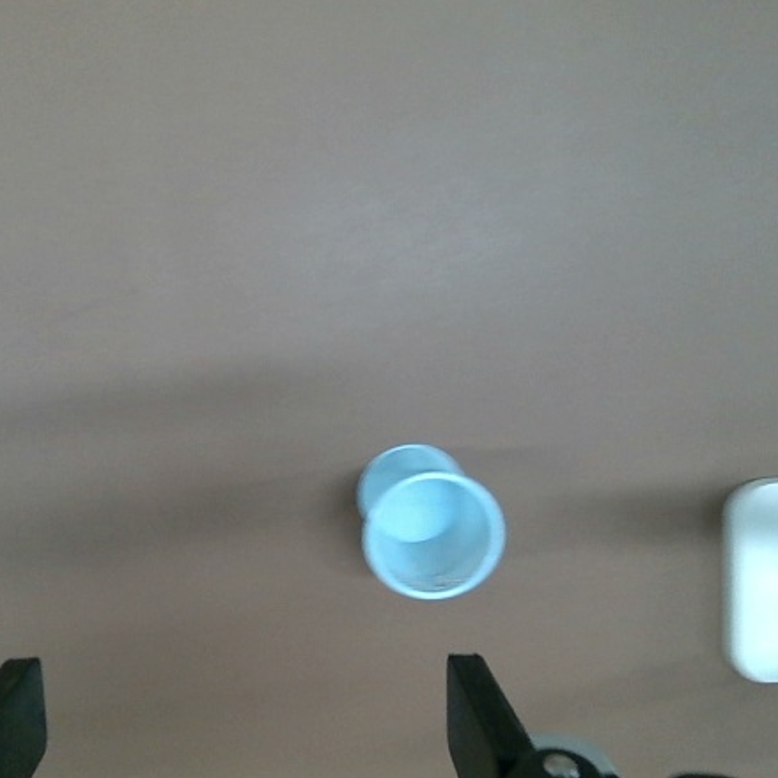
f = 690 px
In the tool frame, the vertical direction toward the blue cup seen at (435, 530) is down.
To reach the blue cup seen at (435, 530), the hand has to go right.
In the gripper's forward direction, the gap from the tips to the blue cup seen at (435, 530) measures 37.1cm.
